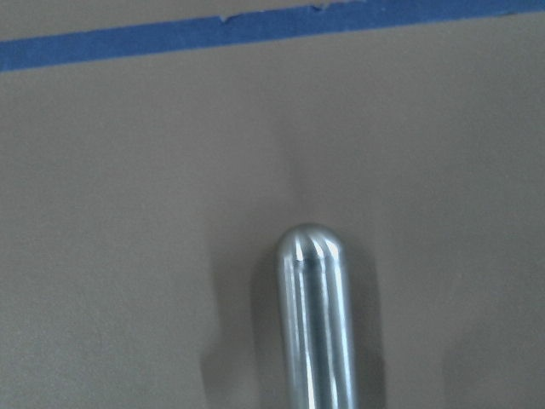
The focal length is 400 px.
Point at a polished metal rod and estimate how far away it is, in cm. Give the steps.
Position in the image: (312, 280)
Opposite edges: (282, 320), (350, 315)
Apparent size = sqrt((350 - 282)^2 + (320 - 315)^2) = 68 px
Real size ≈ 2.4 cm
Depth = focal length * real size / apparent size = 400 * 2.4 / 68 = 14.1 cm
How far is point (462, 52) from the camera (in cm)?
13.8
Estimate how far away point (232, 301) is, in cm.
15.0
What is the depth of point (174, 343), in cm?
15.2
